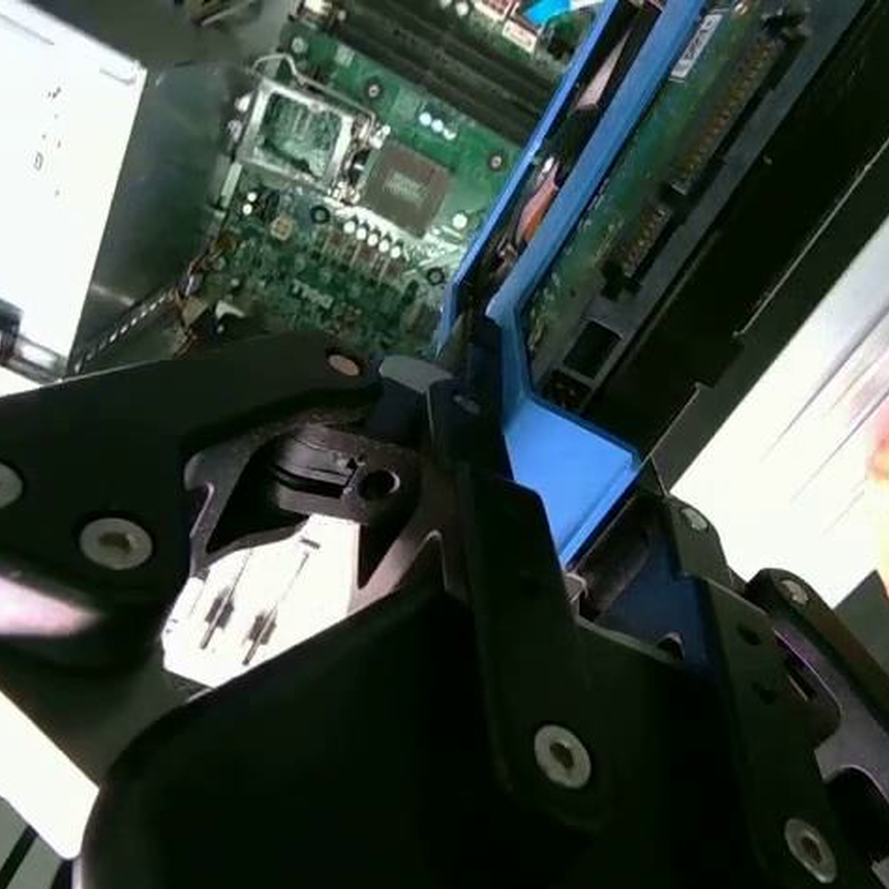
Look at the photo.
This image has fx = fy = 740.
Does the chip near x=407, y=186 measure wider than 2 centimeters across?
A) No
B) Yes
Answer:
B
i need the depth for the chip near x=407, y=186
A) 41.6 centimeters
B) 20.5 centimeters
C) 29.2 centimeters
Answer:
A
